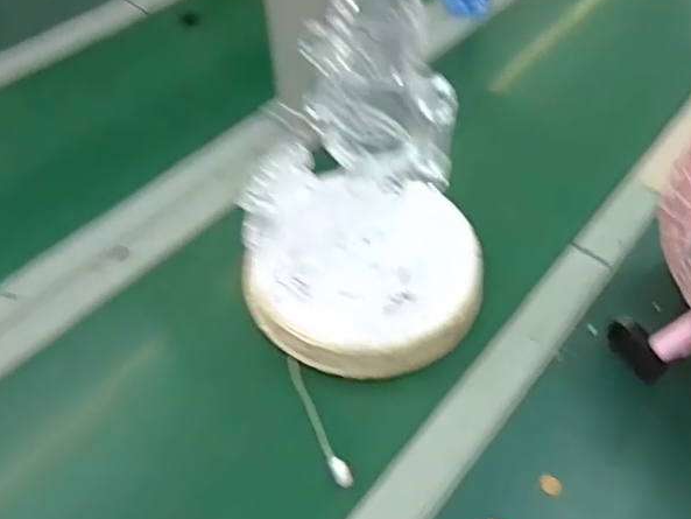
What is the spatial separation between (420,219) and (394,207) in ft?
0.087

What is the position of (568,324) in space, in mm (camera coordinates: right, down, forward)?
(197, 57, 579)

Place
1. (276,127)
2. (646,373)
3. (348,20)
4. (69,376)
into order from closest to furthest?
1. (348,20)
2. (646,373)
3. (69,376)
4. (276,127)

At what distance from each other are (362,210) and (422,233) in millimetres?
58

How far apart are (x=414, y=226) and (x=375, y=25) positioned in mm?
225

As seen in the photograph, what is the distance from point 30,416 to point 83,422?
0.051 meters

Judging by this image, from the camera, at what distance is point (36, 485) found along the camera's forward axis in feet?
2.075

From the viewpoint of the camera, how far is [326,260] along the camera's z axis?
1.849 ft

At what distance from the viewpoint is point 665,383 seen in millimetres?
576

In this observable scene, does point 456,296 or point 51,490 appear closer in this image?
point 456,296

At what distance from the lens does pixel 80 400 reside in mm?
642

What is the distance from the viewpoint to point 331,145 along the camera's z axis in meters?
0.508

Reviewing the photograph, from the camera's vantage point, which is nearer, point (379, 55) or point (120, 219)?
point (379, 55)

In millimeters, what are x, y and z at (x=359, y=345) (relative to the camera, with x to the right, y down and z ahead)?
(12, 70, 543)

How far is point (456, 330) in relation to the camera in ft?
1.869

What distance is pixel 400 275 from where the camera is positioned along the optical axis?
1.841ft

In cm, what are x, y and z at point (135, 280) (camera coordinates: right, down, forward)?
(-20.0, 1.9, 64.3)

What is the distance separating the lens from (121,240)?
0.647 m

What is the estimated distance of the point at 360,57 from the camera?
1.399 feet

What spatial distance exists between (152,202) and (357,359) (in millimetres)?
278

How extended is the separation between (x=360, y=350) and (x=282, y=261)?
0.318ft

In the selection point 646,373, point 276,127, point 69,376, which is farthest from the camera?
point 276,127

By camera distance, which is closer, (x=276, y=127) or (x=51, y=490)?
(x=51, y=490)
